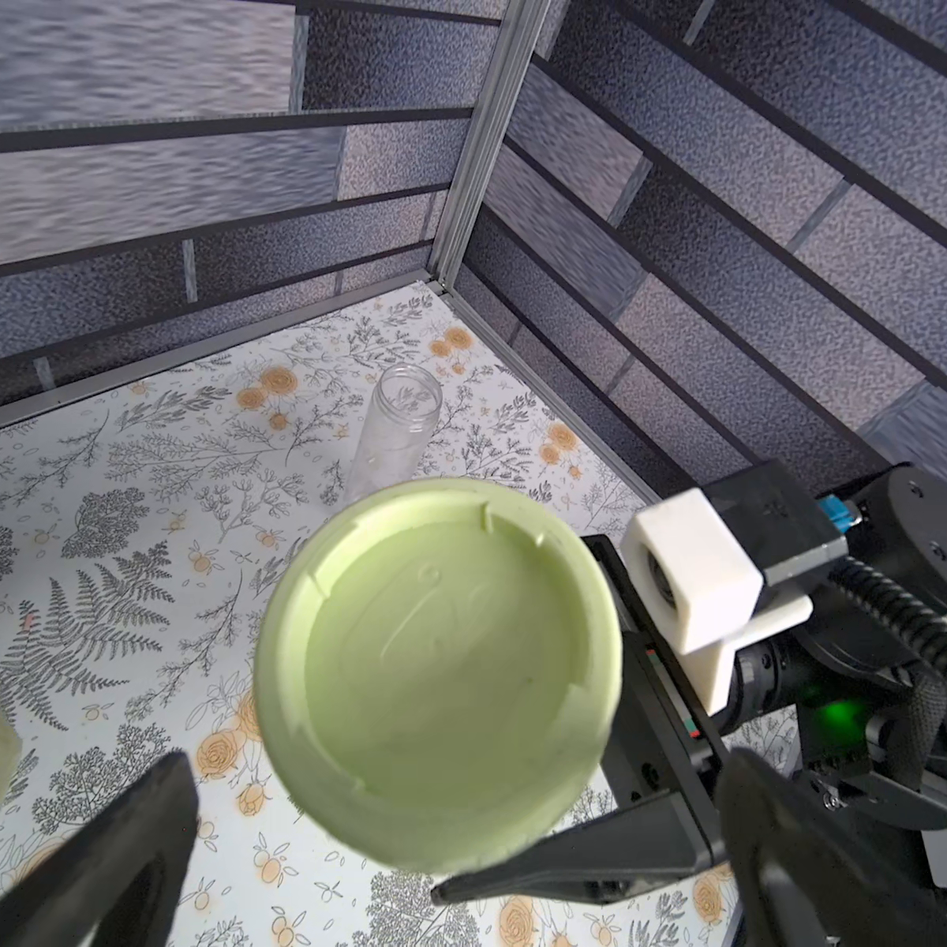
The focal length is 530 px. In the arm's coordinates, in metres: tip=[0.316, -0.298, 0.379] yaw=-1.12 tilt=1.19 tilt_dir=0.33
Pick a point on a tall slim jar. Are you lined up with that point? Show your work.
Tall slim jar: at (398, 427)
Where the gripper would land if it went straight down: (288, 903)
Offset right in the image ≈ 0.018 m
Offset up in the image ≈ 0.268 m
Image right, in the arm's axes = (cos(yaw), sin(yaw)) = (cos(-1.12), sin(-1.12)) = (0.436, -0.900)
Image up, in the arm's axes = (-sin(yaw), cos(yaw)) = (0.900, 0.436)
Move = offset right · image right + offset up · image up = 0.018 · (0.436, -0.900) + 0.268 · (0.900, 0.436) = (0.249, 0.101) m
New position = tip + move = (0.316, -0.298) + (0.249, 0.101) = (0.565, -0.197) m
Length of the move = √(0.249² + 0.101²) = 0.269 m
Lined up (within 0.02 m)? 0.269 ≥ 0.02, so no
